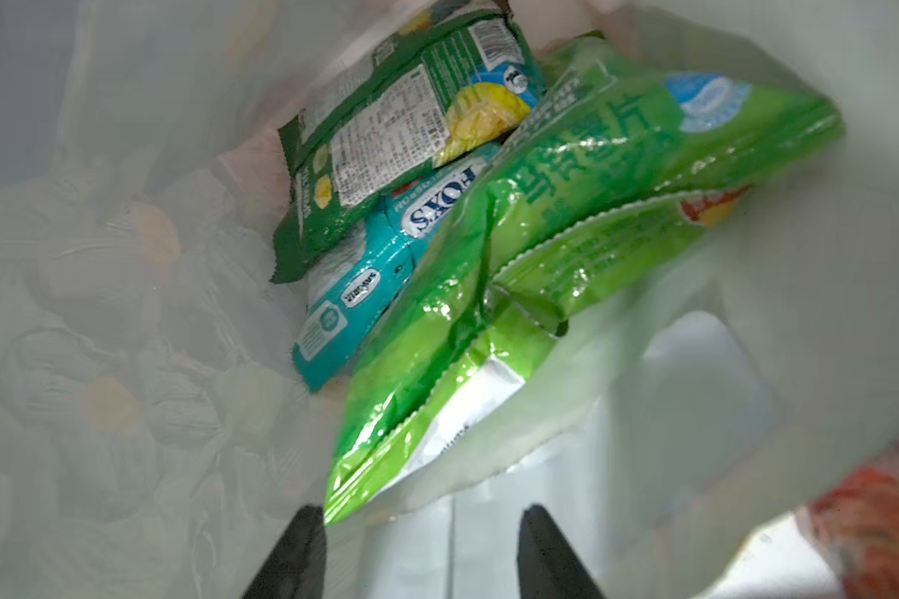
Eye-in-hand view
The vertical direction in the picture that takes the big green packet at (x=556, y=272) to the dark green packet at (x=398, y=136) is up.
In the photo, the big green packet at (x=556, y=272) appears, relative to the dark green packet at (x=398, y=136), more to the right.
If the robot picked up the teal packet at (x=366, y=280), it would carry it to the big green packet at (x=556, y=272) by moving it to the right in the frame.
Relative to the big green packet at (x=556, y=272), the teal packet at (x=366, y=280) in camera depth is farther.
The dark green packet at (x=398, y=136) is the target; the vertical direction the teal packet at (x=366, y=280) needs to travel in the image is up.
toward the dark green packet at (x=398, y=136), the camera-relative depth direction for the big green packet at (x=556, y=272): farther
